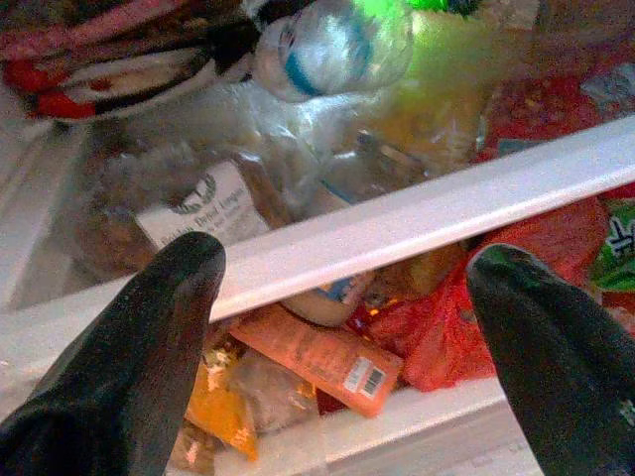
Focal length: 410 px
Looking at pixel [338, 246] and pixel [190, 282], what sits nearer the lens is pixel [190, 282].
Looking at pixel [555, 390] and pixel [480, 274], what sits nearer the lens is pixel [555, 390].
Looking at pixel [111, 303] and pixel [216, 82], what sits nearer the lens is pixel [111, 303].
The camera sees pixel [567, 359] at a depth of 6 cm.
